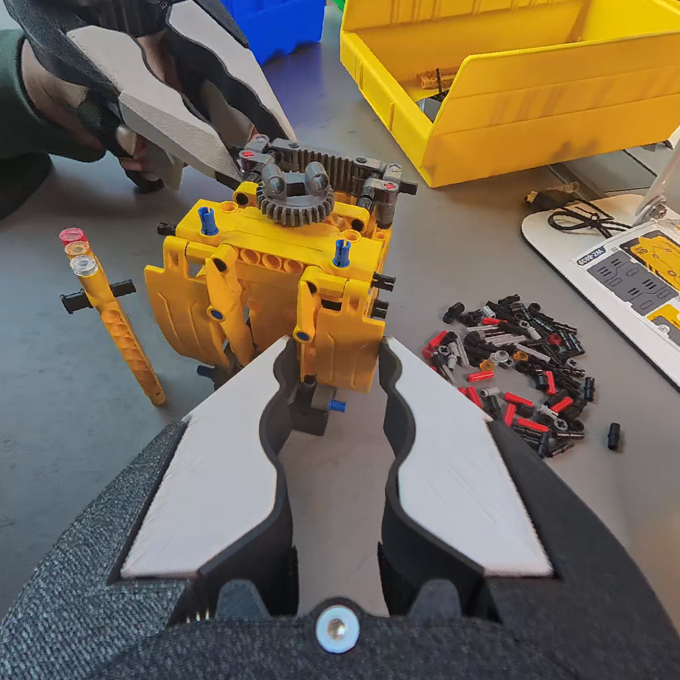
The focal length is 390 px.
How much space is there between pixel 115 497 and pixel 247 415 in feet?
0.106

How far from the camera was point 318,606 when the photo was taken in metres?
0.136

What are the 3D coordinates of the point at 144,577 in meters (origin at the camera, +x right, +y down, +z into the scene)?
(-0.031, 0.038, 0.058)

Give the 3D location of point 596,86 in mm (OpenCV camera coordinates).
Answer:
(200, -194, 324)

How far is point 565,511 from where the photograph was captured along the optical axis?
0.226 feet

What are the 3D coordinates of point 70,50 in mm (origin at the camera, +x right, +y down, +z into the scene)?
(-121, -128, 190)

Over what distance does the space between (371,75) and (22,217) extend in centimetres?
30.9

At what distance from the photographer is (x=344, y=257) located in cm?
13.4

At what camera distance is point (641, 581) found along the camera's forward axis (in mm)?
57

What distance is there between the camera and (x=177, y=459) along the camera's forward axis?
0.080 meters

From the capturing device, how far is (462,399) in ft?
0.329

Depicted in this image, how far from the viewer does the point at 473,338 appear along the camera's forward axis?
0.243 metres

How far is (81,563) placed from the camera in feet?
0.196

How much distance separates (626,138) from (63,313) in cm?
49.4

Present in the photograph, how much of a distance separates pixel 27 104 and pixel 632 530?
0.412 meters

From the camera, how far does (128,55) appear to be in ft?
0.650

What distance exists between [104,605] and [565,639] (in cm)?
6.7

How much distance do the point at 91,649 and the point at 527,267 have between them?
32.6 cm
